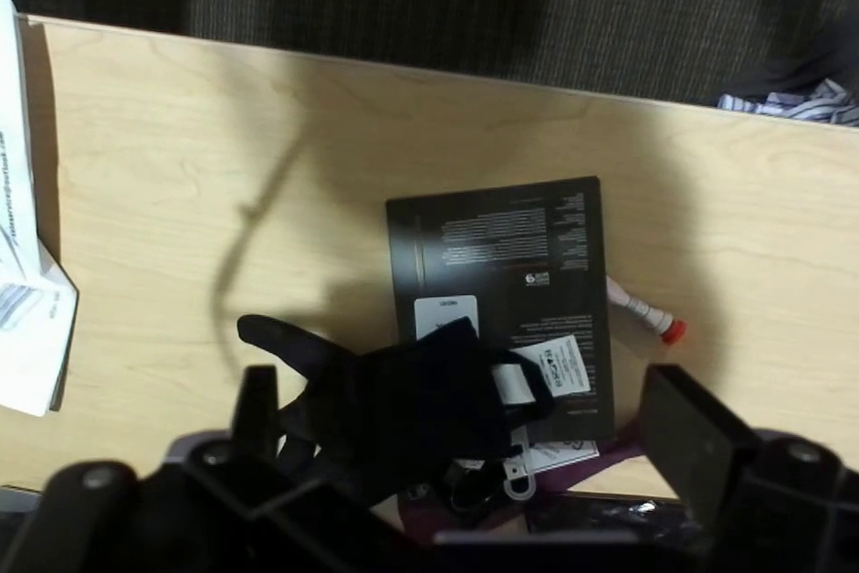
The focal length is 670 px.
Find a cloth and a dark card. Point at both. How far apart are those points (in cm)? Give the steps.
Cloth: at (830, 106), depth ≈ 96.1 cm
Dark card: at (497, 249), depth ≈ 40.8 cm
Offset in the image plane ≈ 66.5 cm
Depth offset = 96.1 - 40.8 = 55.3 cm
Straight-line distance = sqrt(offset in the image plane^2 + depth offset^2) = sqrt(66.5^2 + 55.3^2) = 86.5 cm
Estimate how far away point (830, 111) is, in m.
0.96
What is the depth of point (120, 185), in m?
0.43
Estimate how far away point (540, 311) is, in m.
0.41
